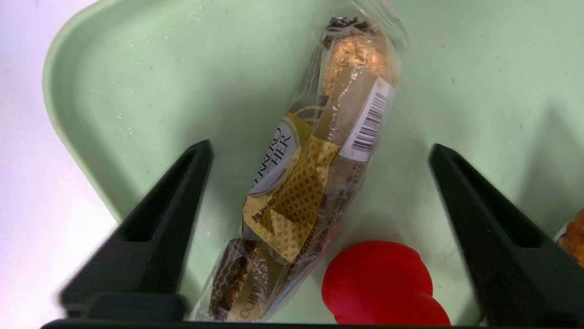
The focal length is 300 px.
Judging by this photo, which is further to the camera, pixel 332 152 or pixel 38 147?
pixel 38 147

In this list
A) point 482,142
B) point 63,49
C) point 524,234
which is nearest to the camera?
point 524,234

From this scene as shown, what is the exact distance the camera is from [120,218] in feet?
0.409

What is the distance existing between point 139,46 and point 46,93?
39mm

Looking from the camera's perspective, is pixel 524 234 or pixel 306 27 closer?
pixel 524 234

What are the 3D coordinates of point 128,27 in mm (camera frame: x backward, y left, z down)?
(-114, 64, -54)

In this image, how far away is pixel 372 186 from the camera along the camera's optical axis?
134 millimetres

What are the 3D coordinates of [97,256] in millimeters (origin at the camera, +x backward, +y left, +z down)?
(-69, 46, 21)

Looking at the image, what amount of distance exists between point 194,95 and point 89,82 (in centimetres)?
4.2

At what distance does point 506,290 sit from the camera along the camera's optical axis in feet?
0.241

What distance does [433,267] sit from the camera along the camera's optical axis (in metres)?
0.145

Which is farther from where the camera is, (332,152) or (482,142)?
(482,142)

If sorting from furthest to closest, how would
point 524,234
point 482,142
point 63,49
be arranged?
point 482,142
point 63,49
point 524,234

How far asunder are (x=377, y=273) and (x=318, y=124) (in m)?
0.068

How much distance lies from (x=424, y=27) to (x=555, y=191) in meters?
0.101

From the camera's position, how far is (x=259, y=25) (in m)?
0.118

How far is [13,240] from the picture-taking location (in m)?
0.133

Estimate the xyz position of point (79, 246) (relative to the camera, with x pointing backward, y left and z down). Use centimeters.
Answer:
(-13.5, 9.9, 3.7)

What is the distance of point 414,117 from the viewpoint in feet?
0.423

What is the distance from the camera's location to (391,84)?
0.090 metres

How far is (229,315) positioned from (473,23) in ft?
0.487

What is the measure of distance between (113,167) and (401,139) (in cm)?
12.5

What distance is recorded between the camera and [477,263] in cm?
8.6
